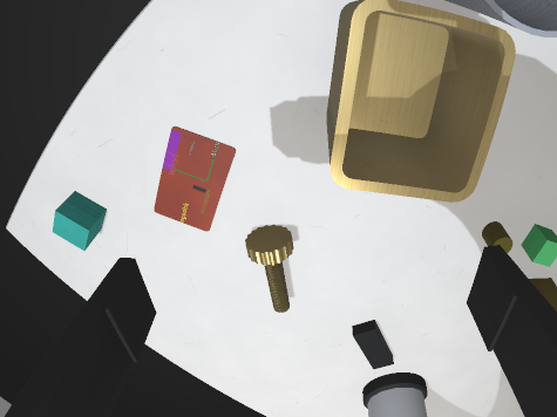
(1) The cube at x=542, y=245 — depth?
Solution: Around 25.9 cm.
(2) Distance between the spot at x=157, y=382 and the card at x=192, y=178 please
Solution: Around 192.3 cm.
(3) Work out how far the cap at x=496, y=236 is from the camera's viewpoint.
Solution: Around 26.6 cm.
